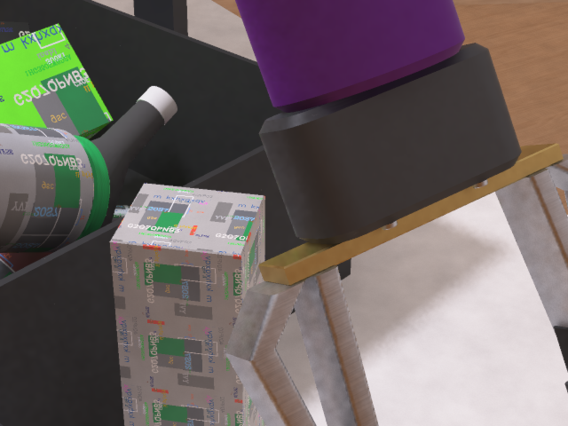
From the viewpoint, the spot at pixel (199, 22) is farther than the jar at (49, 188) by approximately 75.2 cm.
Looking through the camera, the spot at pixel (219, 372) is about 67.1 cm away.
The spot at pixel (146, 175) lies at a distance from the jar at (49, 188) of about 38.8 cm.
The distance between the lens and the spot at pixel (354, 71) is 31.4 cm.
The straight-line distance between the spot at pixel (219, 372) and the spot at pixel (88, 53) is 53.5 cm.
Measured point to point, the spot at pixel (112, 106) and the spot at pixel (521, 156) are 80.7 cm apart.
